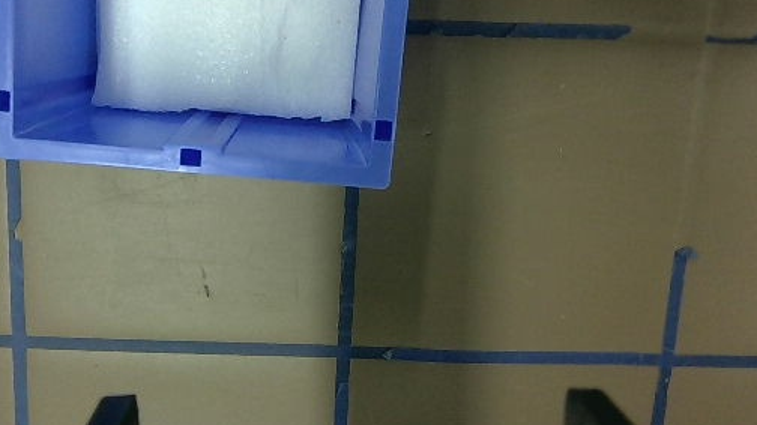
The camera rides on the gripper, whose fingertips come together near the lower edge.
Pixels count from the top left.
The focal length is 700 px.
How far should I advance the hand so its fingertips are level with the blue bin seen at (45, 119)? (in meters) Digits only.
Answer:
0.231
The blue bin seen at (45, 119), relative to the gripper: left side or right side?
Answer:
left
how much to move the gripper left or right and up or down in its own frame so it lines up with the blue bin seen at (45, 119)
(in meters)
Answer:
left: 0.150, then up: 0.054
